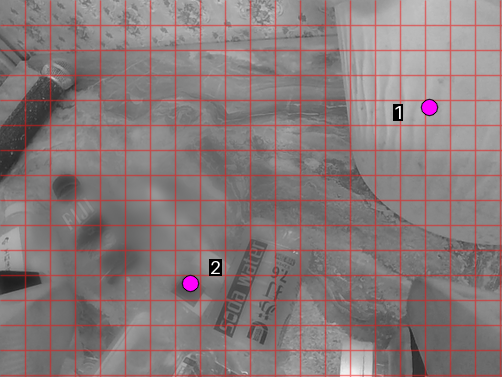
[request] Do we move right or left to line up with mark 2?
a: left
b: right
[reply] a
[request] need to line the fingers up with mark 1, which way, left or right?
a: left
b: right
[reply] b
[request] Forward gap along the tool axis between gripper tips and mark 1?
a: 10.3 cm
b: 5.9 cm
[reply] a
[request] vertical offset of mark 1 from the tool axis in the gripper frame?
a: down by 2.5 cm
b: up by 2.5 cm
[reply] b
